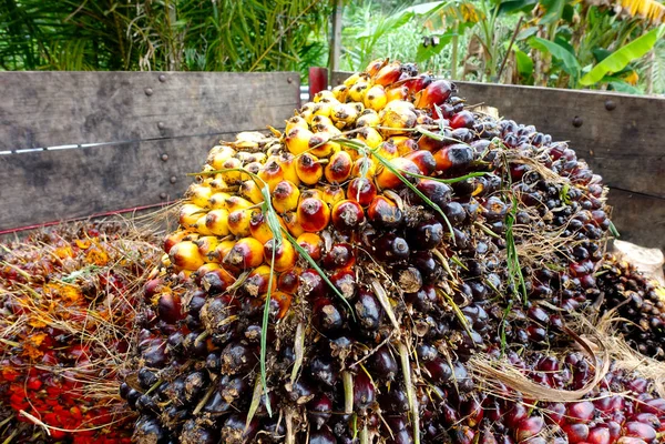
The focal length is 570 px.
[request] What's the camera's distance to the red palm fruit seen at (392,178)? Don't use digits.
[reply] Fifty-four centimetres
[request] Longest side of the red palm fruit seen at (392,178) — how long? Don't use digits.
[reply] Four centimetres
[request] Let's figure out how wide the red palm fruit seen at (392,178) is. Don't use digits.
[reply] Three centimetres
